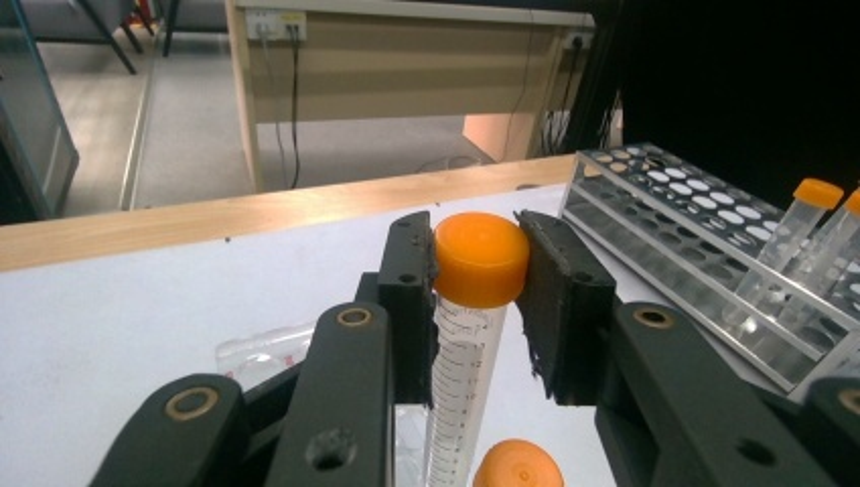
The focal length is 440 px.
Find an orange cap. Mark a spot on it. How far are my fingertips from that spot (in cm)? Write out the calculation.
Where the fingertips would meet: pixel (468, 251), depth ≈ 11.2 cm
Orange cap: pixel (518, 465), depth ≈ 10.8 cm
Forward = object depth - fingertip depth = 10.8 - 11.2 = -0.4 cm
Right of the fingertips ≈ 1.2 cm
Down from the fingertips ≈ 5.3 cm
Straight-line distance = √(forward² + right² + down²) = √((-0.4)² + 1.2² + 5.3²) = 5.4 cm
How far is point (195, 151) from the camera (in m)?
2.00
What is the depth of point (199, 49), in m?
3.44
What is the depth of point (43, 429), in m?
0.22
